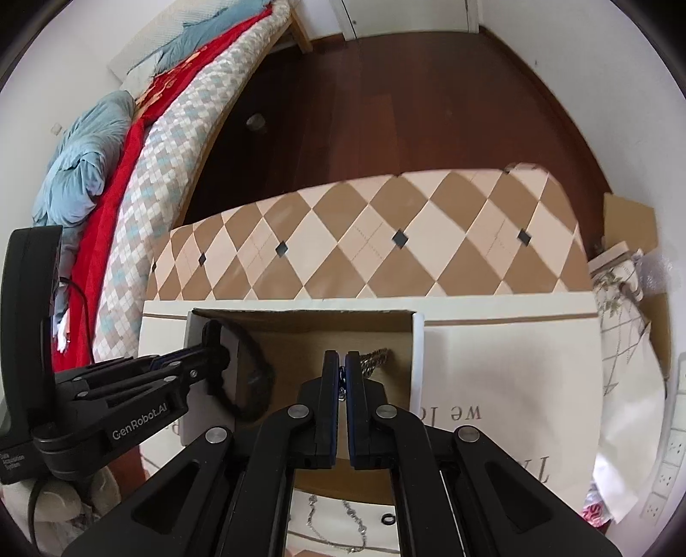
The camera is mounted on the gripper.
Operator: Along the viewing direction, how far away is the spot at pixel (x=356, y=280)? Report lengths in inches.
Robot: Somewhere near 9.3 in.
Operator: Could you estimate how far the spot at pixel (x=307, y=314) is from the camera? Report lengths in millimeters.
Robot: About 174 mm from the camera.
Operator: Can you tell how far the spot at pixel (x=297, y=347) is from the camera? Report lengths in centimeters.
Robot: It's 23.4 cm away.
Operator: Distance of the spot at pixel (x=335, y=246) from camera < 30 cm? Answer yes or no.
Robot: yes
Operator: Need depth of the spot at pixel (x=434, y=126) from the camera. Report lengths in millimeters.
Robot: About 791 mm.
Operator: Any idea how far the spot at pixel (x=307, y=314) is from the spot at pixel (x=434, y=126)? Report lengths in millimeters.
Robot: It comes to 949 mm.
